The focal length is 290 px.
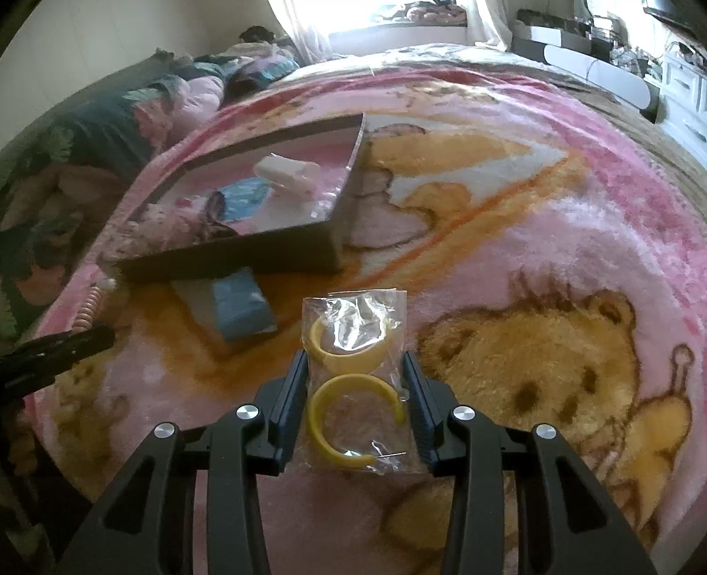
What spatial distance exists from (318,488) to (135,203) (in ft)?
2.019

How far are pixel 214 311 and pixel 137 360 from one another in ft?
0.258

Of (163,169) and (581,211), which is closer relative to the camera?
(581,211)

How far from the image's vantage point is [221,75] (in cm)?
90.6

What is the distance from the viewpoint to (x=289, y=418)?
0.077 metres

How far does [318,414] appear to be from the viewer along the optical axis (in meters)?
0.097

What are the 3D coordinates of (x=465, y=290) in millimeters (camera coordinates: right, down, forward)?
(64, 1, 154)

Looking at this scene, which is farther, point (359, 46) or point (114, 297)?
point (359, 46)

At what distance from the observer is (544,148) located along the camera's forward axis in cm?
24.5

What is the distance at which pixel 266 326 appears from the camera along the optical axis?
0.153m

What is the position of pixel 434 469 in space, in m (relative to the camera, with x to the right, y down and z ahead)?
(0.021, 0.048, 0.061)

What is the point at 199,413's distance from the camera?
0.132 metres

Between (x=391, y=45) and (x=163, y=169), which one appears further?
(x=391, y=45)

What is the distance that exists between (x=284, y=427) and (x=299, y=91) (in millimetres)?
761

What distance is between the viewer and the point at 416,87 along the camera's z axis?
47.1cm

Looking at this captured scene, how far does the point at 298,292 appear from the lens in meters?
0.181

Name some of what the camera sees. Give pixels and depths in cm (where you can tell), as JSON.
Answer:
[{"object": "clear plastic bag", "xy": [358, 382]}, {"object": "small blue box", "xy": [242, 308], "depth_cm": 14.7}]

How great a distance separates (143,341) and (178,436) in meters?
0.165
